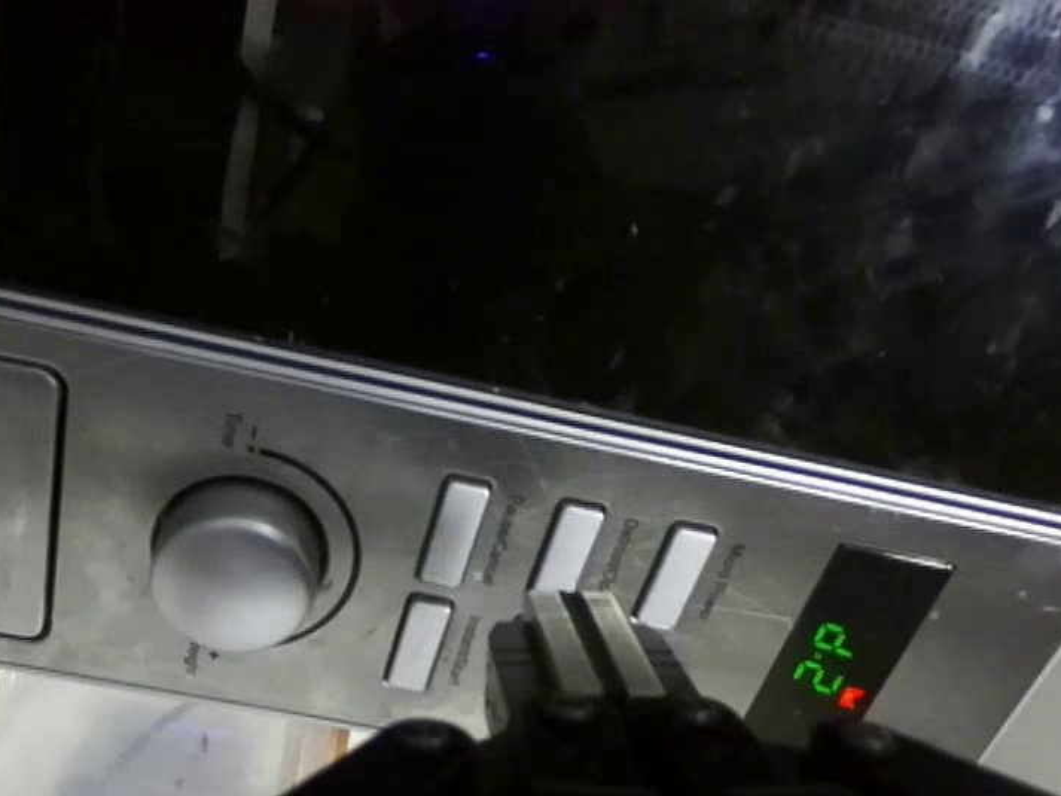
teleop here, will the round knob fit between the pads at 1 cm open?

No

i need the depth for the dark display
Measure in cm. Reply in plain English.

In camera coordinates, the dark display has a depth of 21.7 cm.

